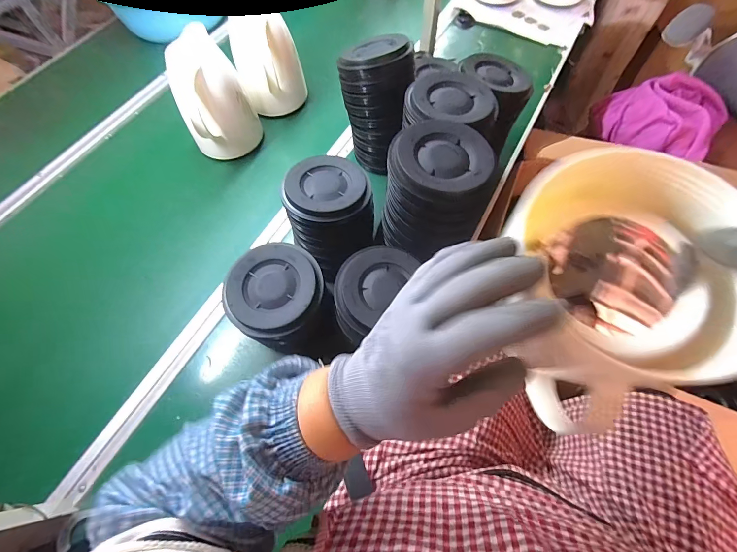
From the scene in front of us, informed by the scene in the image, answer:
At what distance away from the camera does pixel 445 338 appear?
17.4 centimetres

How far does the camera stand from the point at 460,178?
40.8cm

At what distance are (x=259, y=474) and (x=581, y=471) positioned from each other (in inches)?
17.06

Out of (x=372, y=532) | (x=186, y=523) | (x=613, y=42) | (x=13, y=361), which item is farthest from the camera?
(x=613, y=42)

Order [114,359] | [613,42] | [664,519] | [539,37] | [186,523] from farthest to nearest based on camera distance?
[613,42], [539,37], [114,359], [664,519], [186,523]

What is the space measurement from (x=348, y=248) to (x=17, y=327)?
67.4 cm

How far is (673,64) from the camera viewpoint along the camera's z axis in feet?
4.06

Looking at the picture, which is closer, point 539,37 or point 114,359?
point 114,359

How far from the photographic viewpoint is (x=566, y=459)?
46.4 cm

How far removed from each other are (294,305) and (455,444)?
0.26 m

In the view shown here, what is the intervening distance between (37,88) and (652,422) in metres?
1.32

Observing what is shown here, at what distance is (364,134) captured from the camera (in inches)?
25.58

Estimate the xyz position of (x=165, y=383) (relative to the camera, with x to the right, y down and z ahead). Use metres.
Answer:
(-0.298, 0.158, 0.496)

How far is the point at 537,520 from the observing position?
27.0 centimetres

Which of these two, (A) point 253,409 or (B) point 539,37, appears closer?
(A) point 253,409

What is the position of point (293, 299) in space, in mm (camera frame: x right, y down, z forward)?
(-99, 32, 448)

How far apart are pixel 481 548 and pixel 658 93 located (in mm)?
1165

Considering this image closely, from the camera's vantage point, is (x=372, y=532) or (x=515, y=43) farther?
(x=515, y=43)

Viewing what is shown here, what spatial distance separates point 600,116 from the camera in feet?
3.11

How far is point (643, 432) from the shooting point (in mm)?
427

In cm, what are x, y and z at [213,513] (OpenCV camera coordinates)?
(-10.2, 15.6, 22.2)

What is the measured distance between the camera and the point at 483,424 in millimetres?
424

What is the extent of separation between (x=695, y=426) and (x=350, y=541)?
1.481 feet
